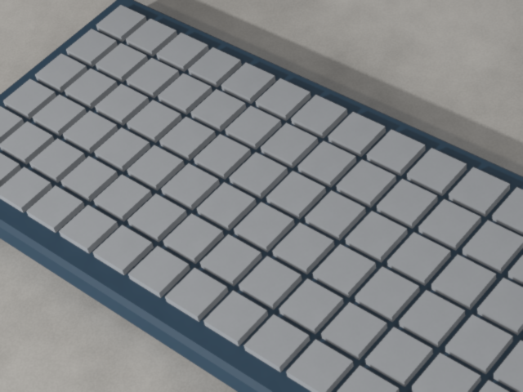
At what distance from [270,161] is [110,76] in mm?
95

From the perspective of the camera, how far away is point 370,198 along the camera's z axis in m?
0.471

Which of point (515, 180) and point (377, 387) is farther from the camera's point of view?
point (515, 180)

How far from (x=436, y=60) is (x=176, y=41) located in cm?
11.3

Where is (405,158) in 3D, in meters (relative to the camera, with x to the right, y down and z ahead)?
(0.055, -0.014, 0.482)

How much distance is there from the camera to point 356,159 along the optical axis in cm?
48.9

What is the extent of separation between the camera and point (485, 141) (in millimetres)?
504

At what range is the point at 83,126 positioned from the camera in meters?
0.521

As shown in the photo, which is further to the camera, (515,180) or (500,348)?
(515,180)

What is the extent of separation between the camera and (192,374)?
450 mm

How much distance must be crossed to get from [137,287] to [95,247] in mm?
28

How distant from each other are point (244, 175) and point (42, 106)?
0.341ft

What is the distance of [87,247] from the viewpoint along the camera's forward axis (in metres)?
0.476

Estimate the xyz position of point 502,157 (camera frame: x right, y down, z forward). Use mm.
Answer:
(95, -15, 497)

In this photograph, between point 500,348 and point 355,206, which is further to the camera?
point 355,206

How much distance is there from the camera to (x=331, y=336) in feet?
1.415

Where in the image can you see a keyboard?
(261,216)

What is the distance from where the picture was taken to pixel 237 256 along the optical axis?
461 mm
